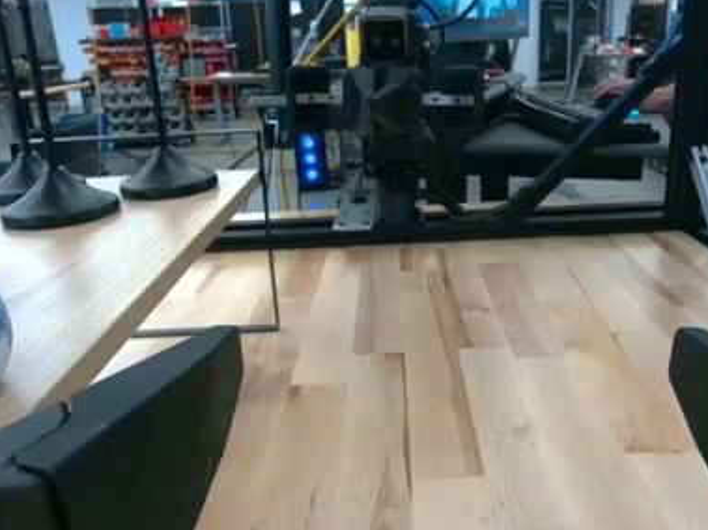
Query: Work out how far the point at column 426, row 204 is from the point at column 281, row 224.
(A) 43 mm
(B) 92 mm
(C) 20 mm
(D) 197 mm
Result: (D) 197 mm
Query: Between the point at column 426, row 204 and the point at column 514, row 486, which is further from where the shot was taken?
(A) the point at column 426, row 204
(B) the point at column 514, row 486
Result: (A) the point at column 426, row 204
Query: Between the point at column 202, row 381 and the point at column 690, row 170, which is further from where the shot was taken?
(A) the point at column 202, row 381
(B) the point at column 690, row 170
Result: (B) the point at column 690, row 170
Query: is the point at column 281, row 224 further away than 1000 mm from cam
(A) Yes
(B) No
Result: (B) No
Query: What depth would a depth sensor at the camera report for the point at column 333, row 516?
(A) 3666 mm
(B) 1669 mm
(C) 346 mm
(D) 760 mm
Result: (C) 346 mm
